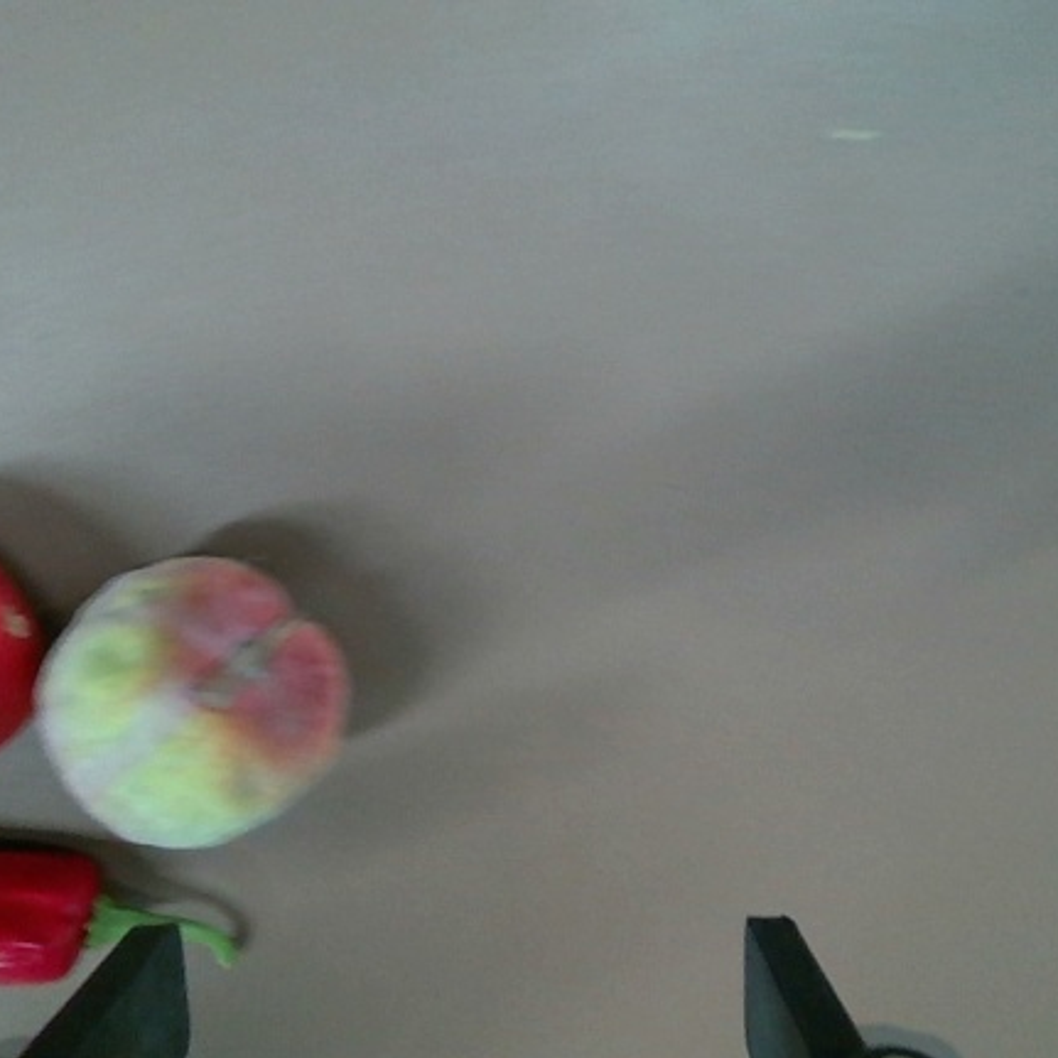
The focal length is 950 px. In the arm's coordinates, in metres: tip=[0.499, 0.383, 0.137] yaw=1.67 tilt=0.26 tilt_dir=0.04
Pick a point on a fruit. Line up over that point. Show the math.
Fruit: pixel (192, 700)
Spot straight below the gripper: (494, 632)
Gap right in the picture ≈ -0.066 m
Gap up in the picture ≈ 0.014 m (measured parallel to the ground, though from here the point appears below the landing spot)
Picture right, in the arm's axes = (cos(yaw), sin(yaw)) = (cos(1.67), sin(1.67)) = (-0.099, 0.995)
Picture up, in the arm's axes = (-sin(yaw), cos(yaw)) = (-0.995, -0.099)
Move = gap right · picture right + gap up · picture up = -0.066 · (-0.099, 0.995) + 0.014 · (-0.995, -0.099) = (-0.007, -0.067) m
Target = tip + move = (0.499, 0.383) + (-0.007, -0.067) = (0.492, 0.316) m
Length of the move = √((-0.007)² + (-0.067)²) = 0.067 m
Lined up already (within 0.02 m)? 0.067 ≥ 0.02, so no
